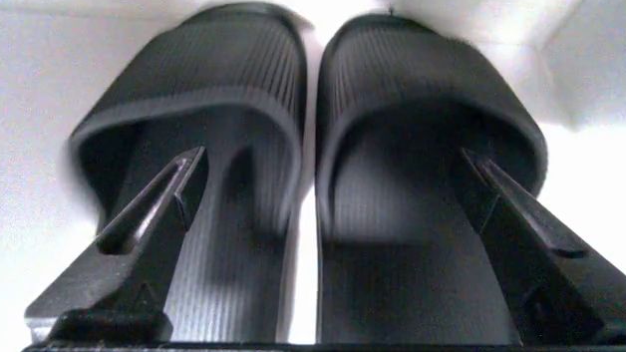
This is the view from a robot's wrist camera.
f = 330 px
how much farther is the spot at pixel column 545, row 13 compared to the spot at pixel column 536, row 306 Around 0.120 meters
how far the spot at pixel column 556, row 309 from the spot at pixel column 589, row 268 Around 0.012 meters
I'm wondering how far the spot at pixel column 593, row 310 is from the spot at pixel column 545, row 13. Around 0.207 meters
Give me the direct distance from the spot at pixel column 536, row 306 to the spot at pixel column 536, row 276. Around 0.008 meters
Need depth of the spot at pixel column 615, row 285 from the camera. Around 0.070 meters
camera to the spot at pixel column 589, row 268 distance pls Around 0.074 meters
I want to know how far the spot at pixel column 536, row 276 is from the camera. Around 0.081 meters
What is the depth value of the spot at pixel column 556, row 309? Around 0.075 meters
